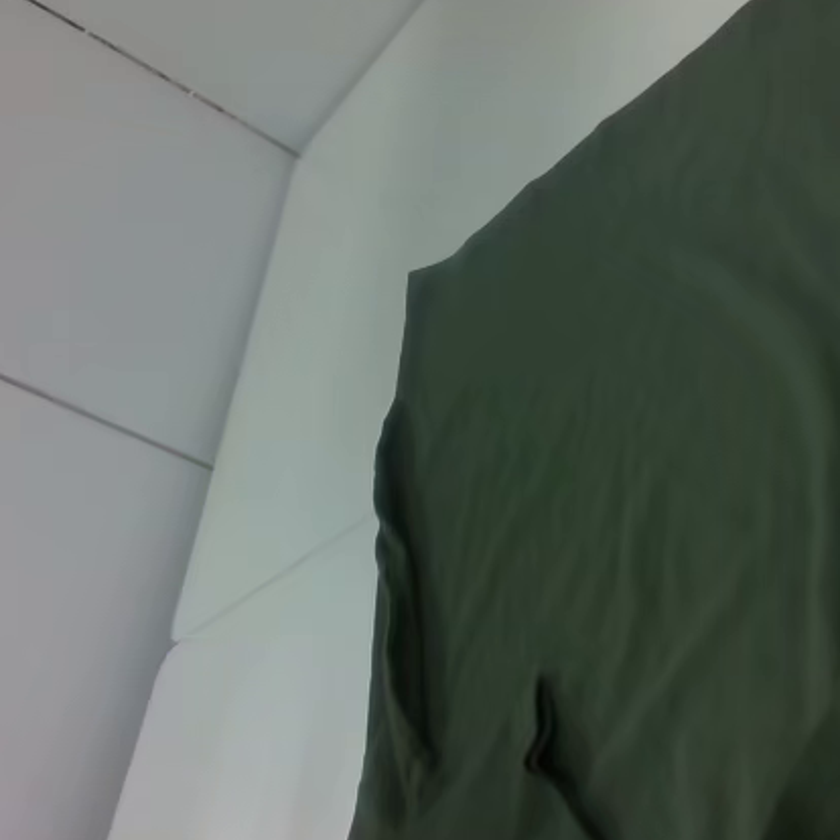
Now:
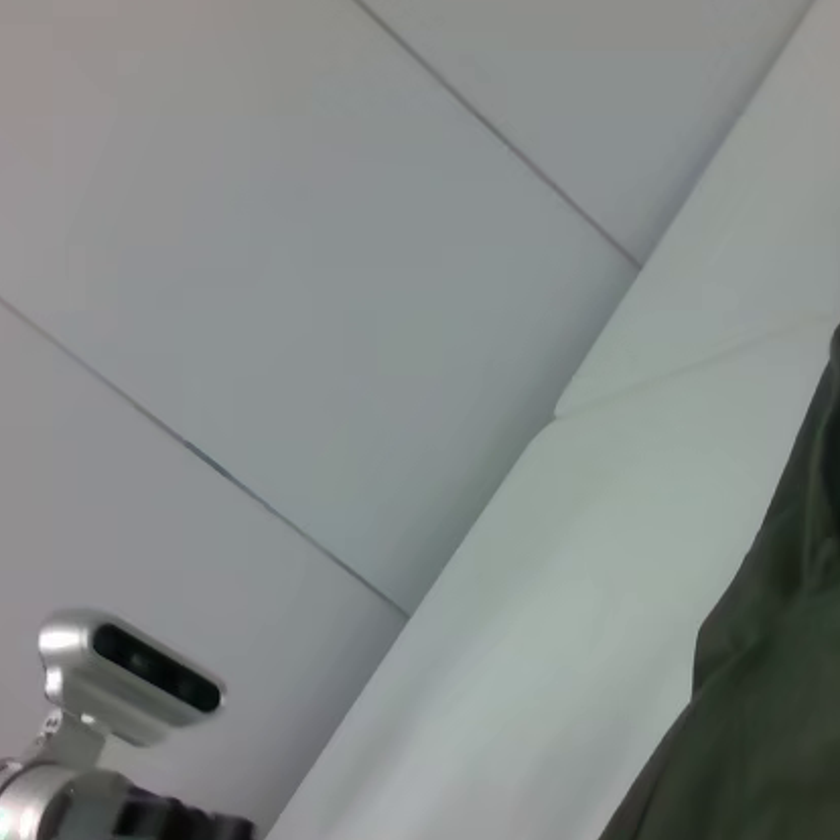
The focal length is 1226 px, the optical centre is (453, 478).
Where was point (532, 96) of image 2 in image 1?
[53, 343]
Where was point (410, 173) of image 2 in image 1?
out of view
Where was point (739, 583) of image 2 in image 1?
[358, 819]
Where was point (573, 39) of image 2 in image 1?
[75, 279]
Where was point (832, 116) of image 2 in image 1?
[330, 306]
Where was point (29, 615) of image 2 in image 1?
out of view
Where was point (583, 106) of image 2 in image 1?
[106, 337]
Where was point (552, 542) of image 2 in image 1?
[202, 785]
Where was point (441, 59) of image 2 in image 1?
out of view
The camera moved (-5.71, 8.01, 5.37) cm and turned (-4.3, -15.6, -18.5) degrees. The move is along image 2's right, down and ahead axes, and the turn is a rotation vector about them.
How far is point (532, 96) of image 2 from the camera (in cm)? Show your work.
Match in image 1: (53, 343)
Lens distortion: small
With the camera's turn undone = (53, 343) rotated by (4.3, 15.6, 18.5) degrees = (467, 193)
Parallax in y = 193 - 96 = 97 px
Pixels from centre = 193 - 478 = -285 px
Depth = (focal length * move down - pixels from centre * move ahead) / parallax = (1226 * 8.01 - (-285) * 5.37) / 97 = (9820.26 - (-1530.45)) / 97 = 11350.71 / 97 = 117.0 cm
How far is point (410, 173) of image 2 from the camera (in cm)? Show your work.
Match in image 1: out of view, so can't triangulate
Depth by eye ≈ 111.5 cm
